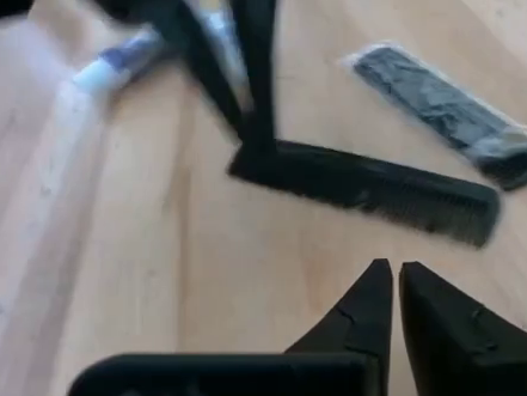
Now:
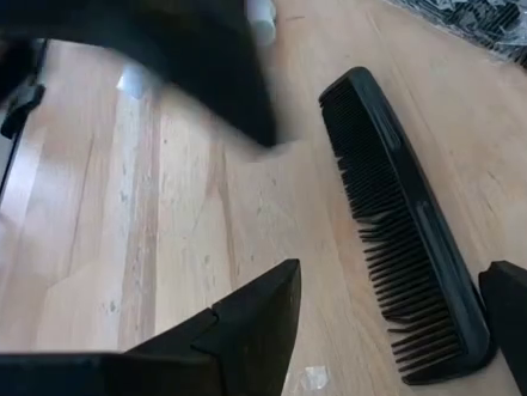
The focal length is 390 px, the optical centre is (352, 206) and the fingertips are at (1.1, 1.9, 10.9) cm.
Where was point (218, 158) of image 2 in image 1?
[181, 175]
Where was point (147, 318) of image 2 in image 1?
[52, 330]
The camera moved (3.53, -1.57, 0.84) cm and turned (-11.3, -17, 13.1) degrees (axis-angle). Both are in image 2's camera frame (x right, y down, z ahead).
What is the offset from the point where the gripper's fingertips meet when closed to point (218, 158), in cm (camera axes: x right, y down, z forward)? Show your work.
In image 1: (181, 175)
Lens distortion: small
Corrected for the turn = (181, 175) rotated by (11.3, 17, -13.1) degrees = (292, 127)
Disparity in x = 292 - 218 = 74 px
Pixels from centre = 292 - 352 = -60 px
Depth = (focal length * move right - pixels from centre * move ahead) / disparity = (390 * 3.53 - (-60) * 0.84) / 74 = (1376.7 - (-50.4)) / 74 = 1427.1 / 74 = 19.3 cm
Right of the camera = (x - centre x) * depth / focal length = (218 - 352) * 19.3 / 390 = -6.6 cm
Down from the camera = (y - centre y) * depth / focal length = (158 - 206) * 19.3 / 390 = -2.4 cm
Offset = (right, down, depth) - fingertips = (-6.6, -2.4, 19.3) - (1.1, 1.9, 10.9) = (-7.7, -4.3, 8.4) cm
Would closing now pinch that exact spot? no
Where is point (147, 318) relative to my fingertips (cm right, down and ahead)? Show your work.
In image 1: (52, 330)
Lens distortion: small
Corrected for the turn = (52, 330) rotated by (11.3, 17, -13.1) degrees = (234, 278)
Disparity in x = 234 - 147 = 87 px
Pixels from centre = 234 - 352 = -118 px
Depth = (focal length * move right - pixels from centre * move ahead) / disparity = (390 * 3.53 - (-118) * 0.84) / 87 = (1376.7 - (-99.12)) / 87 = 1475.82 / 87 = 17.0 cm
Right of the camera = (x - centre x) * depth / focal length = (147 - 352) * 17.0 / 390 = -8.9 cm
Down from the camera = (y - centre y) * depth / focal length = (318 - 206) * 17.0 / 390 = 4.9 cm
Offset = (right, down, depth) - fingertips = (-8.9, 4.9, 17.0) - (1.1, 1.9, 10.9) = (-10.0, 3.0, 6.1) cm
Would closing now pinch that exact spot? no
